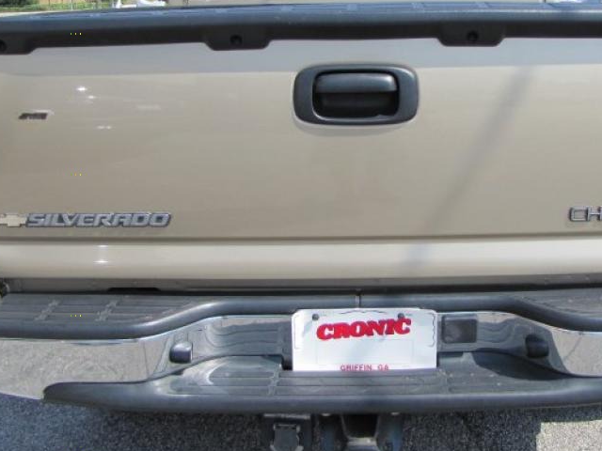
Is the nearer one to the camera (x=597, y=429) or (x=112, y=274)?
(x=112, y=274)

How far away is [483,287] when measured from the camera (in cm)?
219

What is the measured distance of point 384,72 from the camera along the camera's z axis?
2.05 meters

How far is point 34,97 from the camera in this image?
213 centimetres

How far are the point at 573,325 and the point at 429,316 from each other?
1.24 feet

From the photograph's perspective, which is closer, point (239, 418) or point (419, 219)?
point (419, 219)

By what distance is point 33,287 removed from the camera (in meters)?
2.32

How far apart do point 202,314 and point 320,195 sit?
1.47ft

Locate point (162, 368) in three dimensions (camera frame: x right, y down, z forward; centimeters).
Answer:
(-37, 38, 216)

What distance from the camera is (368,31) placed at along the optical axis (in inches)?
81.0

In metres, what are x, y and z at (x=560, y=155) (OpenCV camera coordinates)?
(0.68, -0.18, 2.05)

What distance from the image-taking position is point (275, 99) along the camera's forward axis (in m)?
2.07

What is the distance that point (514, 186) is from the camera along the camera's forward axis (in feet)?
6.83

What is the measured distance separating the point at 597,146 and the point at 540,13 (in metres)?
0.38

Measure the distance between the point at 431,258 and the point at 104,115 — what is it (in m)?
0.94

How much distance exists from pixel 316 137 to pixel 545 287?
0.76m

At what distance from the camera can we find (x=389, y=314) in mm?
2143

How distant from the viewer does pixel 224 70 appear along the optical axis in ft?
6.83

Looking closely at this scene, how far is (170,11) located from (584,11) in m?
1.10

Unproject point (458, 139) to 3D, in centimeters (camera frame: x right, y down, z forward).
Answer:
(41, -22, 205)
